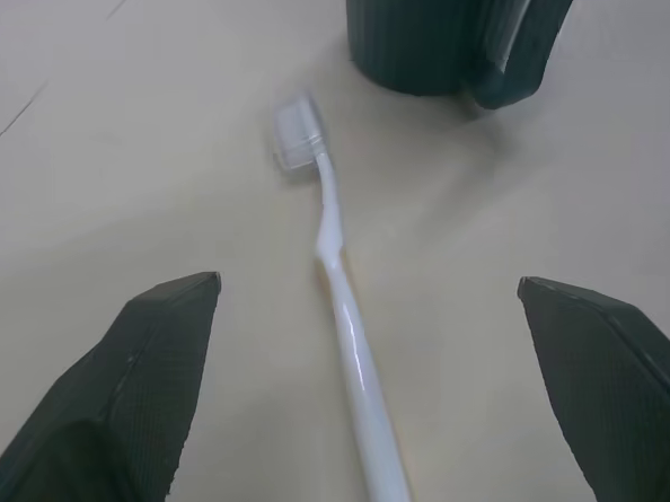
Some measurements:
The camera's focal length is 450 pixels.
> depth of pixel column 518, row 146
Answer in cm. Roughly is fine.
~17 cm
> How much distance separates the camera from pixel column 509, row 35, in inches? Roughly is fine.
~6 in
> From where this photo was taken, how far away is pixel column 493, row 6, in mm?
~158 mm
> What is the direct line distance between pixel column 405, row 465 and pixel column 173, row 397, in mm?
~72 mm
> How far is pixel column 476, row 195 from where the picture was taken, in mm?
~167 mm
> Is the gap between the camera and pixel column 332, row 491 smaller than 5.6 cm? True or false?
False
